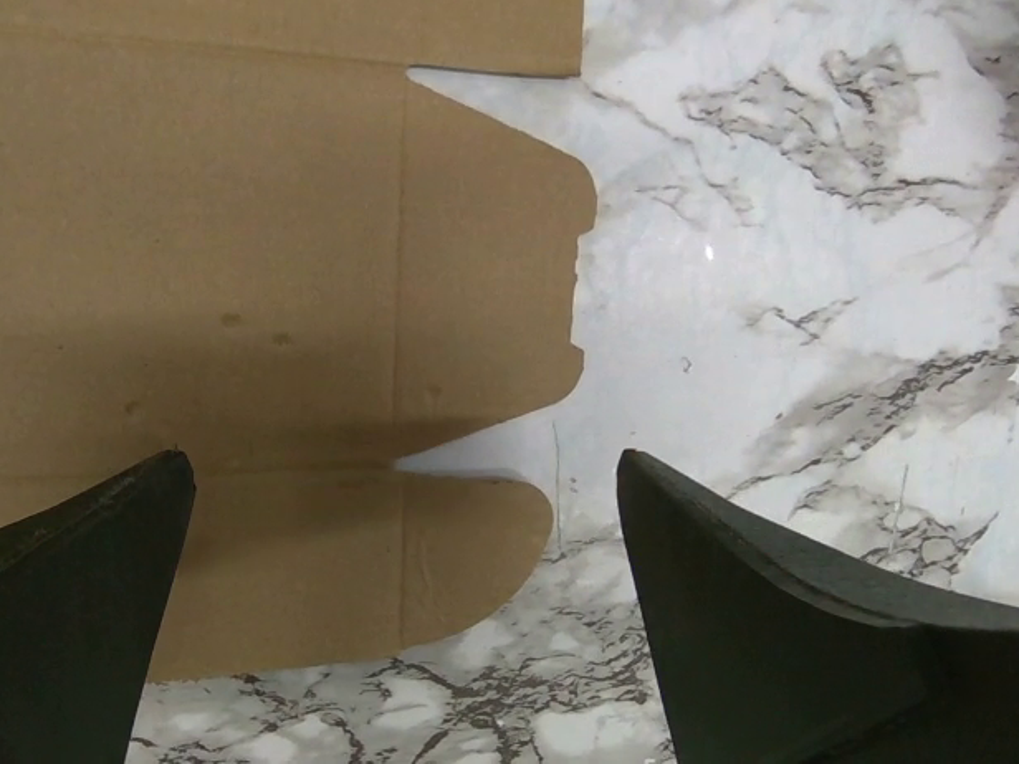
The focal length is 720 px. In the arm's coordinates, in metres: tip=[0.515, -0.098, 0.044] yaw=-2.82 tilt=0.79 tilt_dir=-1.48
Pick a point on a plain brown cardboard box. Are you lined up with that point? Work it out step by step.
Plain brown cardboard box: pixel (124, 230)
Going straight down, the gripper lands at: (383, 442)
Offset right in the picture ≈ -0.055 m
Offset up in the picture ≈ 0.049 m
Picture right, in the arm's axes = (cos(yaw), sin(yaw)) = (cos(-2.82), sin(-2.82)) = (-0.949, -0.316)
Picture up, in the arm's axes = (-sin(yaw), cos(yaw)) = (0.316, -0.949)
Move = offset right × picture right + offset up × picture up = -0.055 × (-0.949, -0.316) + 0.049 × (0.316, -0.949) = (0.068, -0.029) m
New position = tip + move = (0.515, -0.098) + (0.068, -0.029) = (0.583, -0.127) m
Distance to move = √(0.068² + (-0.029)²) = 0.074 m
Lined up (within 0.02 m)? 0.074 ≥ 0.02, so no
